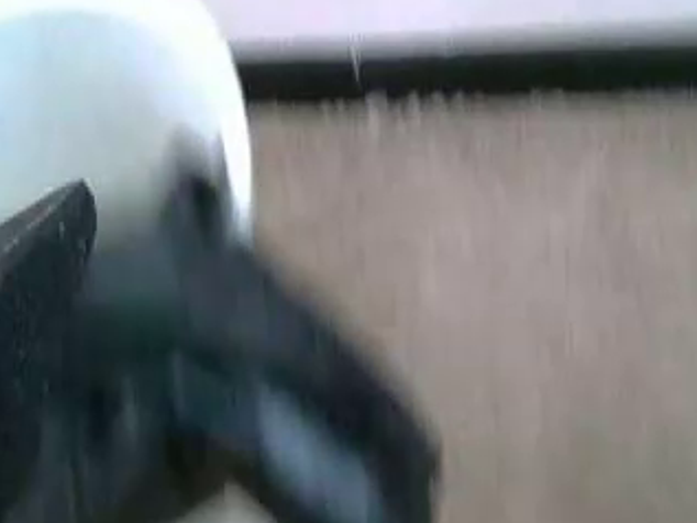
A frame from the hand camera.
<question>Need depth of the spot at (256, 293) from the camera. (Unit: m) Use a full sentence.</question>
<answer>Measured from the camera, the spot at (256, 293) is 0.247 m away.</answer>
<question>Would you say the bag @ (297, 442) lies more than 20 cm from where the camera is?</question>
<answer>yes</answer>
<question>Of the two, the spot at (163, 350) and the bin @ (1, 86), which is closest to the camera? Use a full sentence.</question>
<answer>Comparing the spot at (163, 350) and the bin @ (1, 86), the smaller distance from the camera belongs to the spot at (163, 350).</answer>
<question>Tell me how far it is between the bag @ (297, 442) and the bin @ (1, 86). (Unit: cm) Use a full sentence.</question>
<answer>distance from the bag @ (297, 442) to the bin @ (1, 86) is roughly 26.0 cm</answer>
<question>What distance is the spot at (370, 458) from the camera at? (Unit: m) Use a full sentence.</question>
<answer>Relative to the camera, the spot at (370, 458) sits at a depth of 0.250 m.</answer>
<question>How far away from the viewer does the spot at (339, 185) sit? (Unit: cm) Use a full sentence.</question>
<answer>The distance from the camera to the spot at (339, 185) is 64.4 cm.</answer>
